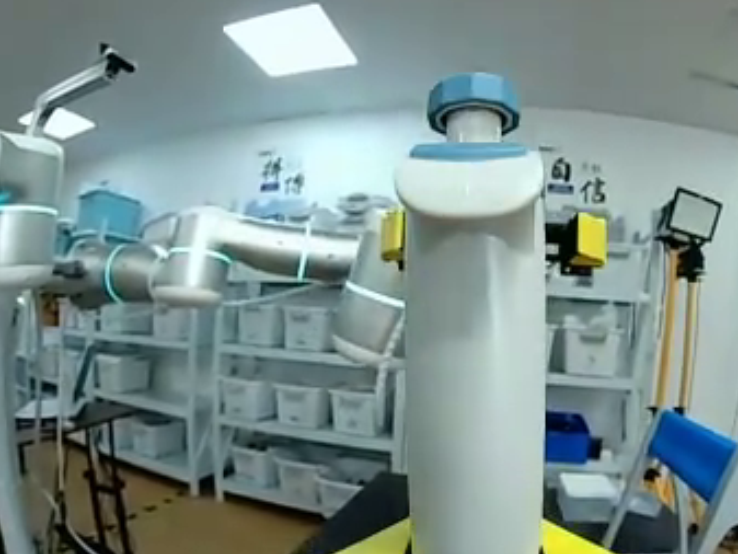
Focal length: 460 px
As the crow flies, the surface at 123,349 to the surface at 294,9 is 2.84 m.
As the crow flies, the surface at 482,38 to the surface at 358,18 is 0.65 m.
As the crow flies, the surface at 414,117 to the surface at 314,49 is 0.91 m.
